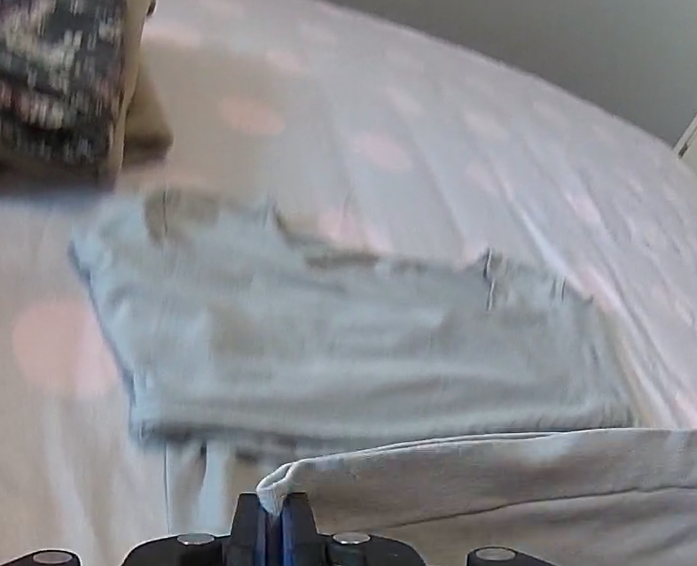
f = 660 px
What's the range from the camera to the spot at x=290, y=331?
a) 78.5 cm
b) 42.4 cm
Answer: b) 42.4 cm
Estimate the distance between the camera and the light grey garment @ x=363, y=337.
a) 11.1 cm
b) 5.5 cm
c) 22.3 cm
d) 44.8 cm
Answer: d) 44.8 cm
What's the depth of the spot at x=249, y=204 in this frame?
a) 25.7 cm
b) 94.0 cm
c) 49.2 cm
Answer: c) 49.2 cm
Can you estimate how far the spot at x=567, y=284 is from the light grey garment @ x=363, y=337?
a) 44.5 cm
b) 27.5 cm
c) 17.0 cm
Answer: b) 27.5 cm
